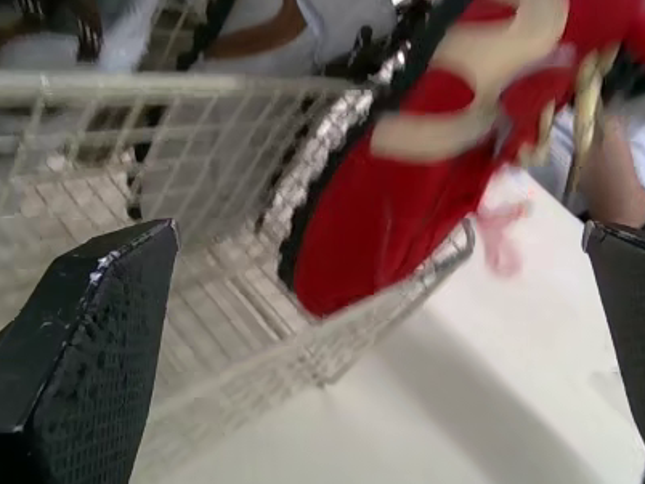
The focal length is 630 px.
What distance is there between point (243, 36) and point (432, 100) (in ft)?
0.243

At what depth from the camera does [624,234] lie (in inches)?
3.61

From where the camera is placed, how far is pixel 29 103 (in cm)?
13.0

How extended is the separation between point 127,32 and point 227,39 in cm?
7.0

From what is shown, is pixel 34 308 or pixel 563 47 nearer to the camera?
pixel 34 308

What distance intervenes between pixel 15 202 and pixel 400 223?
0.104m

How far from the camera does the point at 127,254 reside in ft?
0.266

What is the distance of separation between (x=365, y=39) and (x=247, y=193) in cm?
7.8

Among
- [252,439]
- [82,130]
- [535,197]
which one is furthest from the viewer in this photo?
[535,197]

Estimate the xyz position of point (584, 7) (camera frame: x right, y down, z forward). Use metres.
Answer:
(0.064, -0.058, 0.150)

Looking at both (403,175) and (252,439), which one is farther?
(252,439)

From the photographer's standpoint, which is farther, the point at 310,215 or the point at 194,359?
the point at 194,359

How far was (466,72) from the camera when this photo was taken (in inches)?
6.33

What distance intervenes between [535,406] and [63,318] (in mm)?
404

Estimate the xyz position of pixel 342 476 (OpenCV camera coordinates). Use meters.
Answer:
(0.009, 0.106, 0.297)

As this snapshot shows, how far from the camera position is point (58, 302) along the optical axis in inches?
2.73

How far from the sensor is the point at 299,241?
0.201 meters

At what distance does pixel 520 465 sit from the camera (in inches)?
14.57

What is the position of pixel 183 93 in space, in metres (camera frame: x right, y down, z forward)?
(-0.036, -0.039, 0.161)

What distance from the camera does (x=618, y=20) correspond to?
148 millimetres

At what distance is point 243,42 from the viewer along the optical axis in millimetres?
205

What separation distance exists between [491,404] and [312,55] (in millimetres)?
271

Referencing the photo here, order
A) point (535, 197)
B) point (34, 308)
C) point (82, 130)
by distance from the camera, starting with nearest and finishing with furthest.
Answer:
point (34, 308) < point (82, 130) < point (535, 197)
